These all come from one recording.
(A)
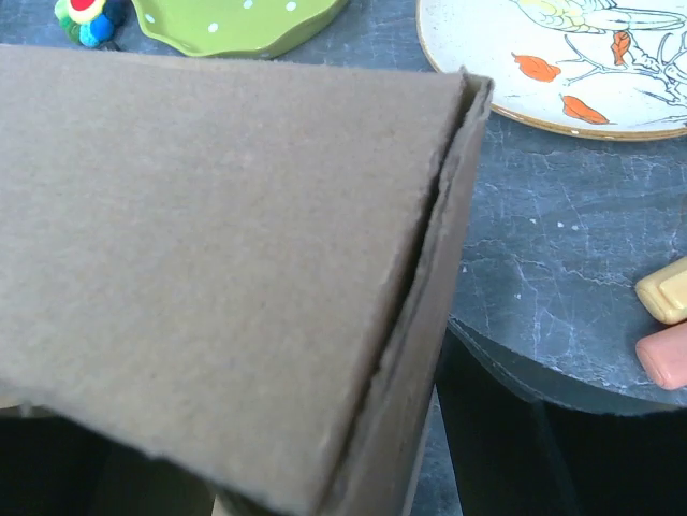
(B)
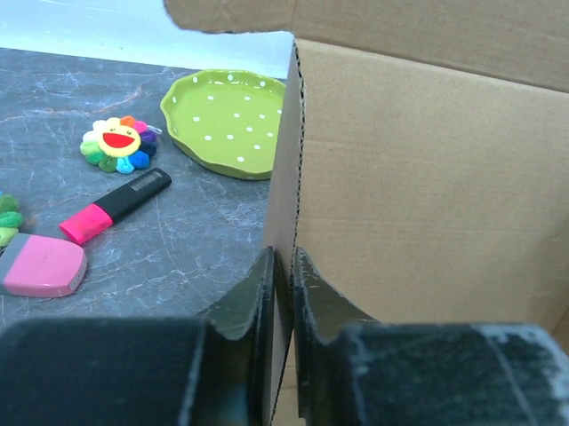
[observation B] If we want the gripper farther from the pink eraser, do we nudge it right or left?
Right.

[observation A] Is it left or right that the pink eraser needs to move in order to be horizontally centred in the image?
Left.

